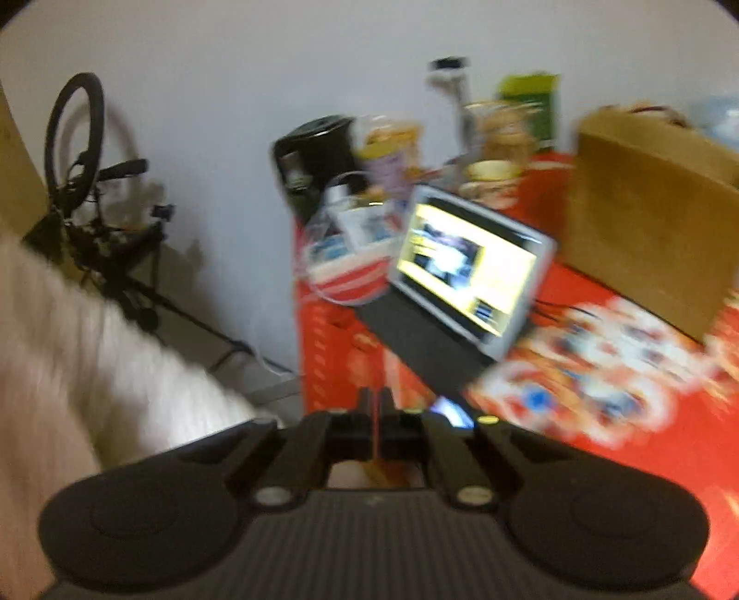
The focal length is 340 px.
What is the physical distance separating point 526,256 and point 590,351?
0.18 metres

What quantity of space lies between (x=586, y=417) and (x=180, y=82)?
99.2 cm

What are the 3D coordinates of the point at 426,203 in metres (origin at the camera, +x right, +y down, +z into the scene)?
(0.075, -0.168, 0.482)

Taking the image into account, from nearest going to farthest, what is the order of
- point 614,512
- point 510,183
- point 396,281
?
point 614,512
point 396,281
point 510,183

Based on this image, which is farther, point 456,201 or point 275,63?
point 275,63

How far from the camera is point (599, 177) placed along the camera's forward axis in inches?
13.60

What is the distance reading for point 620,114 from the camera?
1.209 feet

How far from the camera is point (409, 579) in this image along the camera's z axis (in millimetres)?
36

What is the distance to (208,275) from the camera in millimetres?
908

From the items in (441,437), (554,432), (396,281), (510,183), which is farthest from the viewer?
(510,183)

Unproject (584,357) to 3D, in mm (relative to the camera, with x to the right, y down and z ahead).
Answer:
(288, 55, 405)

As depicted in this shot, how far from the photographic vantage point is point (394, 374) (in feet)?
1.51

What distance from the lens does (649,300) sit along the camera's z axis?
36.9 cm

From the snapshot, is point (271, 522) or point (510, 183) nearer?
point (271, 522)

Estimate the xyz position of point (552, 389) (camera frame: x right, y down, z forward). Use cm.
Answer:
(22.6, 9.3, 38.7)

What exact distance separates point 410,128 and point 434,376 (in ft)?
2.05

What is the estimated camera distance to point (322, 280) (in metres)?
0.62

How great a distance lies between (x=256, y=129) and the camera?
0.68 m

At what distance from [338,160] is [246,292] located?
1.677ft

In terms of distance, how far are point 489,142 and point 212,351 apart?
39.82 inches

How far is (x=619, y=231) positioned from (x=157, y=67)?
0.97 m

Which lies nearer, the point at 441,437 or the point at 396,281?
the point at 441,437

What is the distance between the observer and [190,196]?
750 millimetres
